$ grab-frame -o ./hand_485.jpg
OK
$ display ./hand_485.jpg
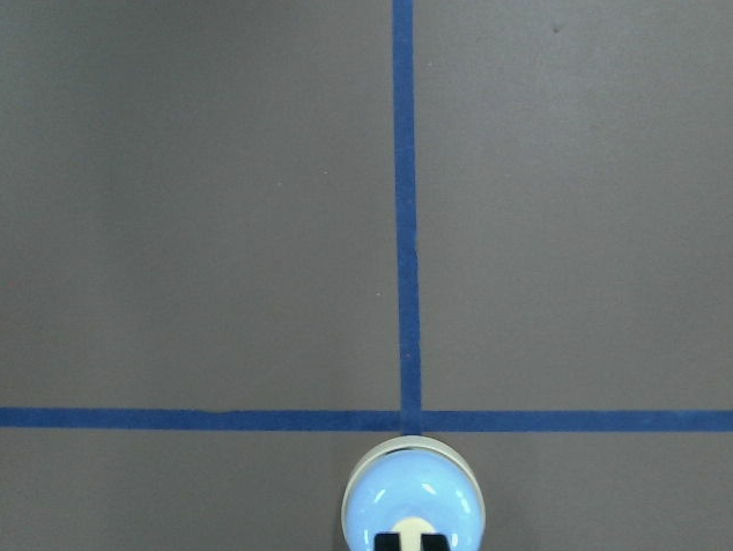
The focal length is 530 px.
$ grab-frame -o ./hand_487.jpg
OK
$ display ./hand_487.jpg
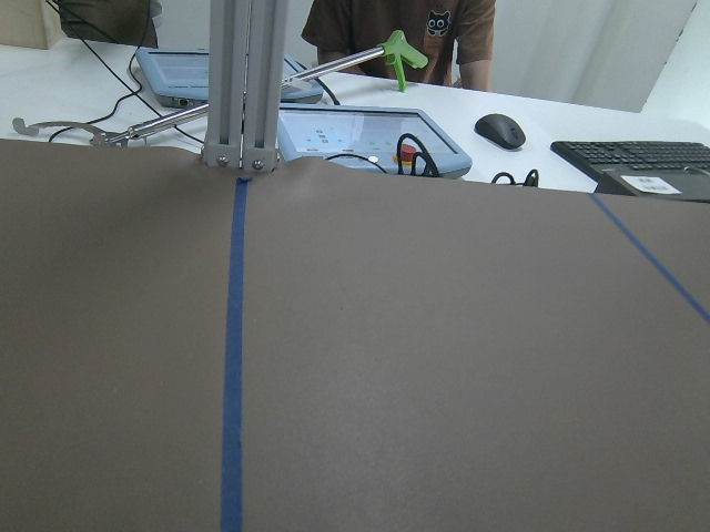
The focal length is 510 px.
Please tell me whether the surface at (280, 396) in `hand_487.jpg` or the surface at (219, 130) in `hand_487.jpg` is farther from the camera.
My answer is the surface at (219, 130) in `hand_487.jpg`.
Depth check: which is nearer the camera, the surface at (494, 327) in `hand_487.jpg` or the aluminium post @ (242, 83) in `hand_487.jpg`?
The surface at (494, 327) in `hand_487.jpg` is closer to the camera.
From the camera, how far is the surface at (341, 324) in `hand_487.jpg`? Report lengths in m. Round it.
I'd estimate 0.35m.
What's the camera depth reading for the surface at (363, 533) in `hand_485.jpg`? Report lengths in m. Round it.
Somewhere near 0.22m.
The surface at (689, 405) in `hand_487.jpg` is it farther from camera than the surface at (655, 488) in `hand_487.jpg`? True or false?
true
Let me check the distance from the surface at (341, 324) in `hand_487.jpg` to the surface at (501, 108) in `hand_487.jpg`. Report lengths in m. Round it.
Straight line: 0.92m.
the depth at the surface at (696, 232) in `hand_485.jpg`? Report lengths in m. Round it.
Roughly 0.25m from the viewpoint.
